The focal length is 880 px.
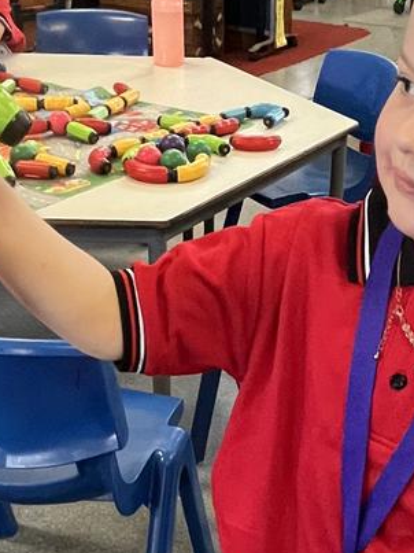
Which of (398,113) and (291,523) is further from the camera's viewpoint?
(291,523)

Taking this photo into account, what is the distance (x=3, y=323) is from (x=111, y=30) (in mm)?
999

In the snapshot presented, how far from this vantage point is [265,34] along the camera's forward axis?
569cm

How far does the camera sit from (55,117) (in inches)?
76.1

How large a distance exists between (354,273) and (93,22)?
2316 millimetres

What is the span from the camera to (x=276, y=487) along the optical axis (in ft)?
2.69

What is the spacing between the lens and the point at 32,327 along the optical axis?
247cm

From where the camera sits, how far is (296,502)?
2.70 ft

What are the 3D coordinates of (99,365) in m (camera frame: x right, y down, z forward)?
(-0.13, 0.11, 1.08)

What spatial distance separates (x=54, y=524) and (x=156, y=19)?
4.46ft

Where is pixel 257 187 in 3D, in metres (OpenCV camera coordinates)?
(0.10, -0.17, 1.76)

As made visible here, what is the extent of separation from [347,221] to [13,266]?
0.29 metres

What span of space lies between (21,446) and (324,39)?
5283 millimetres

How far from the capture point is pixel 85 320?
29.4 inches

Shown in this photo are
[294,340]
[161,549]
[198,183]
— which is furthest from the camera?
[198,183]

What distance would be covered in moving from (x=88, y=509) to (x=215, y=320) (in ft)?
3.88

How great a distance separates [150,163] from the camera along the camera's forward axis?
172 centimetres

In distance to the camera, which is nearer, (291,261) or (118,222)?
(291,261)

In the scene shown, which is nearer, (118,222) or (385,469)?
(385,469)

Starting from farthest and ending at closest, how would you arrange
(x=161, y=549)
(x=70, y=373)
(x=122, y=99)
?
(x=122, y=99), (x=161, y=549), (x=70, y=373)

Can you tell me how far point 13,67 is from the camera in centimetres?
248

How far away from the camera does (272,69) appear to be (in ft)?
17.3

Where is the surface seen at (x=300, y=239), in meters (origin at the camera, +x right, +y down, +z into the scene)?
(0.08, -0.03, 0.77)
